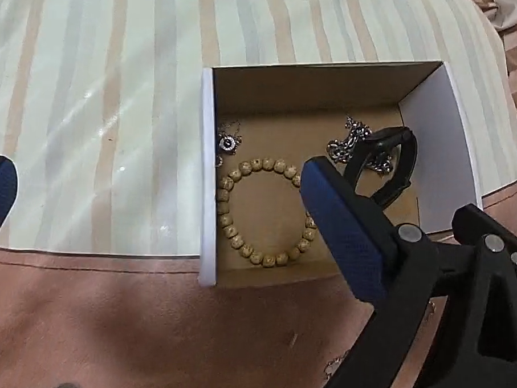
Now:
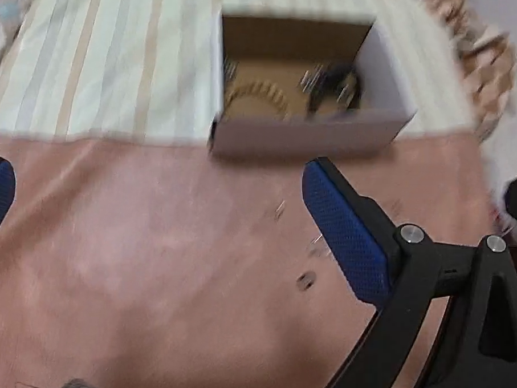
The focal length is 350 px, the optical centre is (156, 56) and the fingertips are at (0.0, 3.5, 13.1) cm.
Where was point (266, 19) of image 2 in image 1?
[278, 67]
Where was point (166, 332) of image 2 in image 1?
out of view
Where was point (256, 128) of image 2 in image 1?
[267, 268]
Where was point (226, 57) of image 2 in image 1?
[221, 122]
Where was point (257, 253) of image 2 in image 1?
[261, 387]
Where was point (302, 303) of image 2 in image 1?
out of view
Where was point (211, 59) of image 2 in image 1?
[200, 125]
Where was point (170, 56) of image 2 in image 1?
[141, 109]
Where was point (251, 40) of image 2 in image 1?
[257, 93]
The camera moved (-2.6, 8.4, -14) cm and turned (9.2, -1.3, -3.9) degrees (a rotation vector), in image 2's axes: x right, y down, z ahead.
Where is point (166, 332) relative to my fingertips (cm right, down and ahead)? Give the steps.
Same point in image 1: out of view, so can't triangulate
Estimated depth: about 20.9 cm
Right of the camera: about 0.8 cm
Down from the camera: about 21.3 cm
Offset = (right, down, depth) - fingertips = (0.8, 21.3, 20.9) - (0.0, 3.5, 13.1) = (0.8, 17.8, 7.8) cm
Would closing now pinch that exact spot? no
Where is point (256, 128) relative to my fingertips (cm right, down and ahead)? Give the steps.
Same point in image 1: (267, 268)
Lens distortion: too large to triangulate
Estimated depth: about 26.2 cm
Right of the camera: about 7.8 cm
Down from the camera: about 5.6 cm
Offset = (right, down, depth) - fingertips = (7.8, 5.6, 26.2) - (0.0, 3.5, 13.1) = (7.8, 2.1, 13.1) cm
Would closing now pinch that exact spot? no
